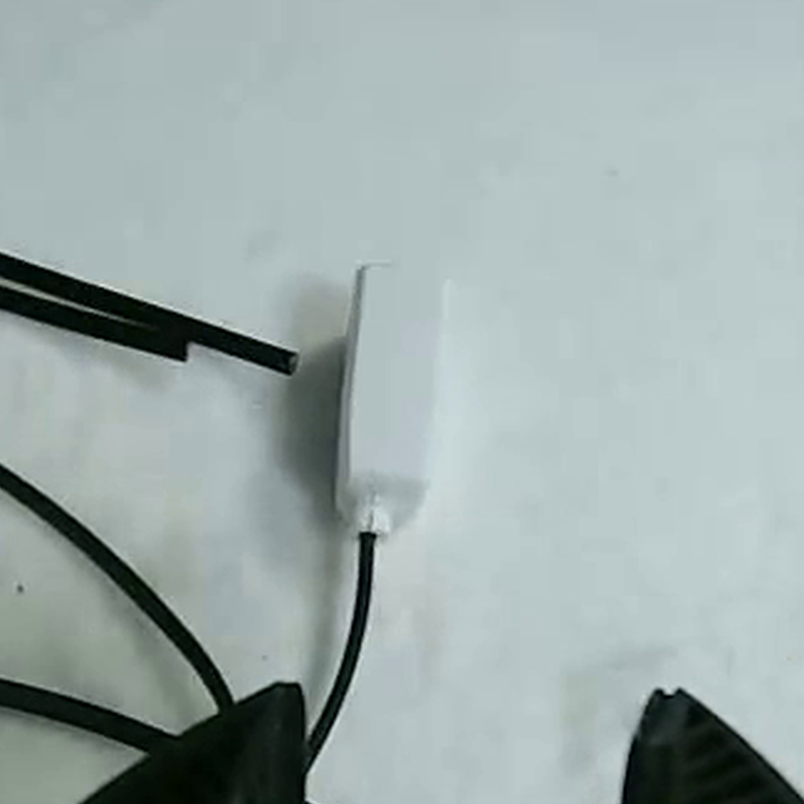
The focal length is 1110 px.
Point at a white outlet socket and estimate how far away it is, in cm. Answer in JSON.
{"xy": [392, 397], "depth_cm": 22.4}
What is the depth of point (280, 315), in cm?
26.0
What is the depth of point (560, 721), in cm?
23.4
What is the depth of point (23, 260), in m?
0.257
